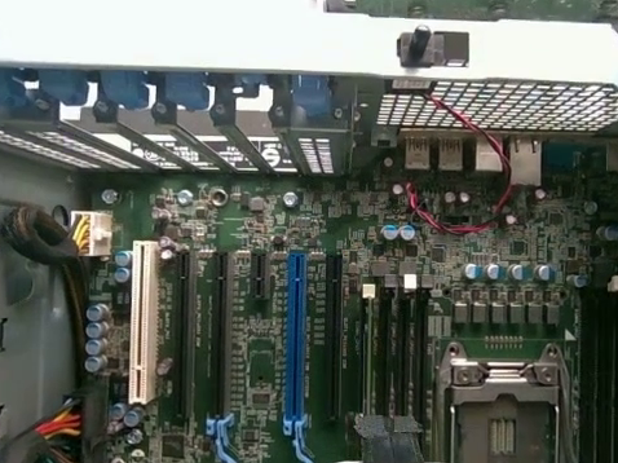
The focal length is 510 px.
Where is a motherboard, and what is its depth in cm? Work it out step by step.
Pixel: (269, 312)
Edge pixels: (90, 353), (581, 320)
Apparent span = √((581 − 90)² + (353 − 320)²) = 492 px
Actual span ≈ 27.4 cm
Depth = focal length × actual span / apparent span = 510 × 27.4 / 492 = 28.4 cm
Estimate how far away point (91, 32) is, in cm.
13.5
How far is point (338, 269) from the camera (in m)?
0.279
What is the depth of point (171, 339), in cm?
28.4
